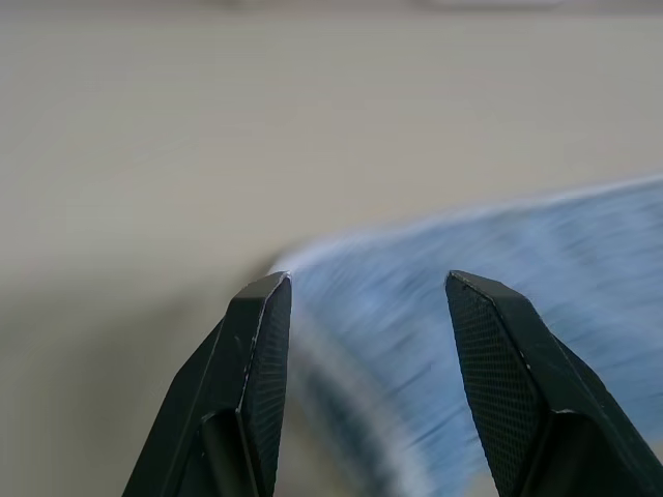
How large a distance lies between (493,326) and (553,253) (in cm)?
14.1

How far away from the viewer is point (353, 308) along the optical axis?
158 millimetres

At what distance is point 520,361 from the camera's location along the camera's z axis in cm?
6.5

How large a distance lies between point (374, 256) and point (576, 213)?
0.122m

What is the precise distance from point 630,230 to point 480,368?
188 millimetres

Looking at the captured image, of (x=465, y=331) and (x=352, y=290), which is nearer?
(x=465, y=331)

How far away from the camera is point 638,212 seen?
227mm

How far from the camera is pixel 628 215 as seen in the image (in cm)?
22.3

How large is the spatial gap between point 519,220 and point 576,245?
0.095 ft

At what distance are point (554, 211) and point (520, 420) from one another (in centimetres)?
18.2

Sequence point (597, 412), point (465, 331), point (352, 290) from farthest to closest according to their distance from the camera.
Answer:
point (352, 290) → point (465, 331) → point (597, 412)

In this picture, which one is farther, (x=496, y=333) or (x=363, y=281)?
(x=363, y=281)

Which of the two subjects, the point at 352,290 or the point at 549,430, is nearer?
the point at 549,430

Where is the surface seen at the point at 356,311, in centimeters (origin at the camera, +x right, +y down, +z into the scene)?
(0.9, 2.3, 15.7)

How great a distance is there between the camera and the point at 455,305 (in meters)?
0.100

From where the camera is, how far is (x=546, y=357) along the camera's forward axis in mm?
65

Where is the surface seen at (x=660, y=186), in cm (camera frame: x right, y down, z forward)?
(20.3, -4.0, 24.8)

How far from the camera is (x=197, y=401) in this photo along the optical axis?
2.40 inches

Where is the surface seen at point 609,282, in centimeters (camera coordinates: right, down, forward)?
(12.7, 1.5, 18.5)

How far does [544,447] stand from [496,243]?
14.5 centimetres

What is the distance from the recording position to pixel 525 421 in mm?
63

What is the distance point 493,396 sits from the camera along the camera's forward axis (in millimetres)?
74

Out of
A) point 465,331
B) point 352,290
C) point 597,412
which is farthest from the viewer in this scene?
point 352,290
